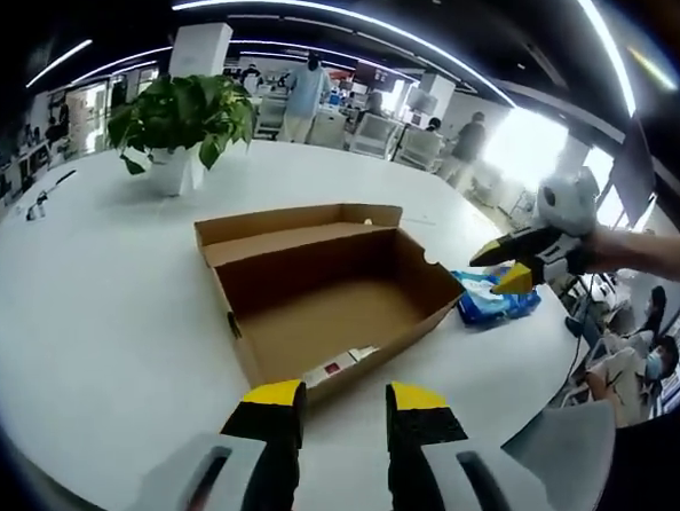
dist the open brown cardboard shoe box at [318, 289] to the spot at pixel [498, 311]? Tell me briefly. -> Best guess: 32.9 cm.
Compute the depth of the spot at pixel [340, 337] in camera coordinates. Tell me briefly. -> 30.1 cm, roughly.
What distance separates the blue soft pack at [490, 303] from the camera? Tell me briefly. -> 37.7 cm or so.
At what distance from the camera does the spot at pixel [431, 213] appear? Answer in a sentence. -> The spot at pixel [431, 213] sits about 73.6 cm away.
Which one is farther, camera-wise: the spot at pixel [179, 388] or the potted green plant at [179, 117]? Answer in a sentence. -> The potted green plant at [179, 117] is further away.
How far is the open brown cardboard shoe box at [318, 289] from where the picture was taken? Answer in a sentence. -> The open brown cardboard shoe box at [318, 289] sits about 35.7 cm away.
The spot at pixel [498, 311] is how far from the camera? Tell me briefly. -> 36.9 cm from the camera.
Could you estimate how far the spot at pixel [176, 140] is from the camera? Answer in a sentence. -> The spot at pixel [176, 140] sits about 35.8 cm away.
